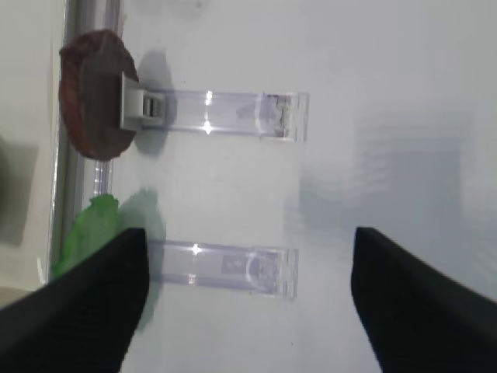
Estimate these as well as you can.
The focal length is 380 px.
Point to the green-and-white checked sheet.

I'd need a view that shows the green-and-white checked sheet, and this one doesn't.

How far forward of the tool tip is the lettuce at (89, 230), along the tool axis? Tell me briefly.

Approx. 12cm.

